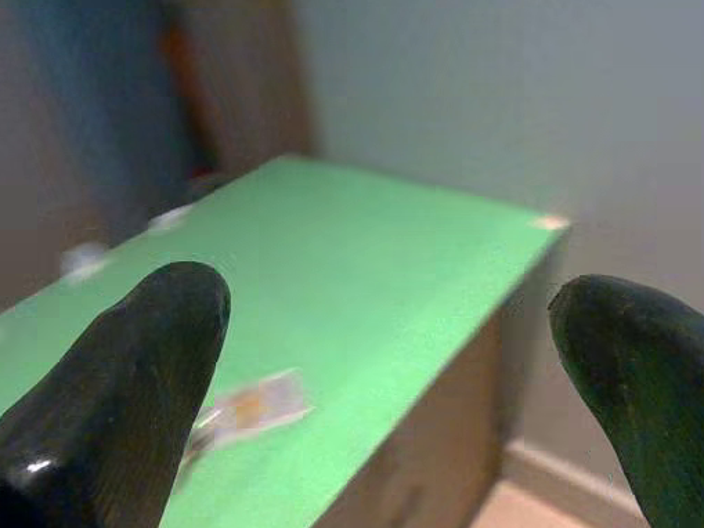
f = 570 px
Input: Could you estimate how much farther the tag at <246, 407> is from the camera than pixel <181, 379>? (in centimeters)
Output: 41 centimeters.
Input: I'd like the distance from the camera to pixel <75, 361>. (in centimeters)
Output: 7 centimeters.
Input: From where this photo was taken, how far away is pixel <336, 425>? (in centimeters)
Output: 47 centimeters.
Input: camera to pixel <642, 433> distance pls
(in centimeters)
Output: 8 centimeters.
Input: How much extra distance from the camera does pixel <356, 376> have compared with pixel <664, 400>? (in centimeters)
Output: 43 centimeters.
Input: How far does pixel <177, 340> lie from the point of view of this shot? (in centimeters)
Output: 8 centimeters.
